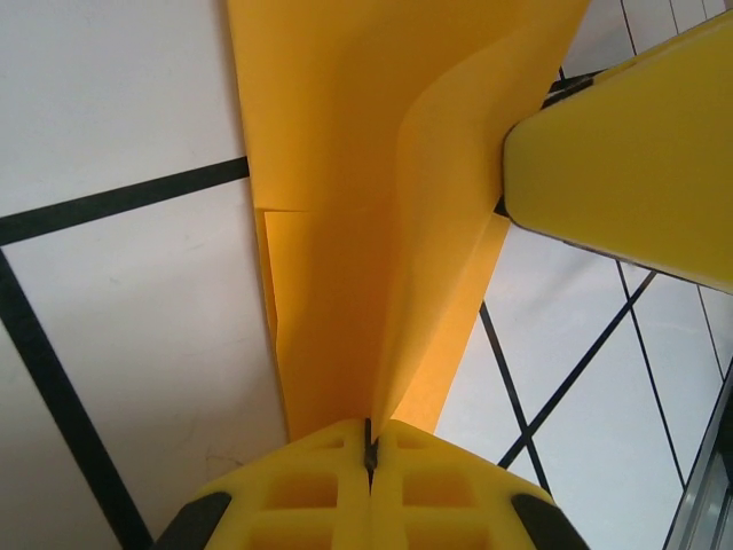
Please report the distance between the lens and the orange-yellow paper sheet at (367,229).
10.3 cm

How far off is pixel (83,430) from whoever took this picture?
6.8 cm

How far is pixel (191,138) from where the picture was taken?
8.4 cm

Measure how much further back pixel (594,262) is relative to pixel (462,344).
6.2 cm

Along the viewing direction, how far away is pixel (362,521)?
5.8 cm

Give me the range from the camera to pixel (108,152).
7.5 cm

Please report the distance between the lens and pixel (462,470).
7.1 cm

